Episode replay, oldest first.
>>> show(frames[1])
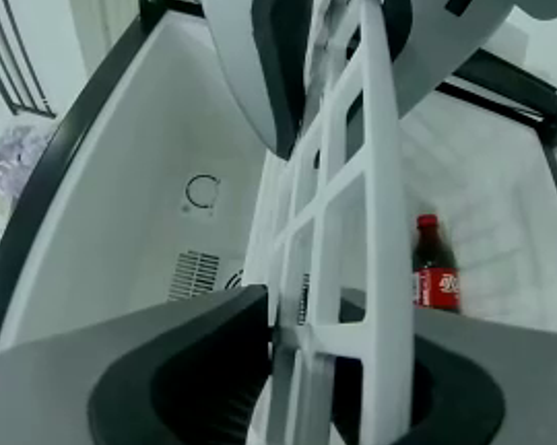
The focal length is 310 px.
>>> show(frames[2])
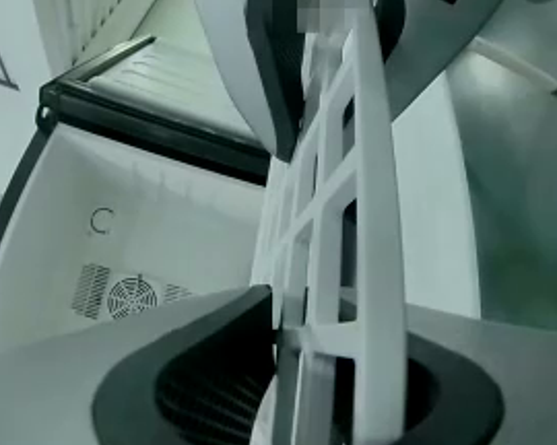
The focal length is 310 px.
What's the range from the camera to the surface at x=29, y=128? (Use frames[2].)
Along the camera's viewing axis, the surface at x=29, y=128 is 105.1 inches out.

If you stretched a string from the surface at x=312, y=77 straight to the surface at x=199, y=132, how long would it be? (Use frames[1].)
A string stretched from the surface at x=312, y=77 to the surface at x=199, y=132 would measure 10.9 inches.

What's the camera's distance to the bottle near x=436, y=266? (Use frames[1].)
The bottle near x=436, y=266 has a depth from the camera of 14.9 inches.

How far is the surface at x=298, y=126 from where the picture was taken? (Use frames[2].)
The camera depth at the surface at x=298, y=126 is 4.8 inches.

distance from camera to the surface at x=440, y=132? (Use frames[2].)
The surface at x=440, y=132 appears at a camera distance of 14.0 inches.

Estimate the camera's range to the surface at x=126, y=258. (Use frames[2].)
The surface at x=126, y=258 has a depth from the camera of 21.2 inches.

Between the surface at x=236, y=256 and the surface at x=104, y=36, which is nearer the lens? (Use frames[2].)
Checking the surface at x=104, y=36 against the surface at x=236, y=256, the one with less depth is the surface at x=236, y=256.

